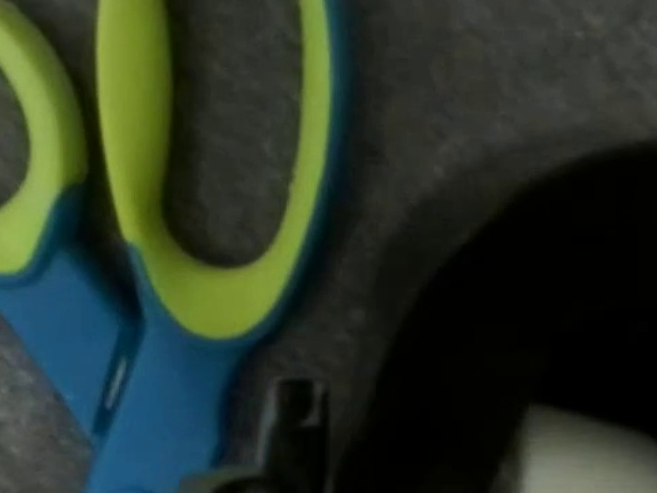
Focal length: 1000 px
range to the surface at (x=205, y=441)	168 mm.
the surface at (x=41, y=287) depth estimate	163 mm.
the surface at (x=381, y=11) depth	162 mm.
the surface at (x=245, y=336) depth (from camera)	162 mm.
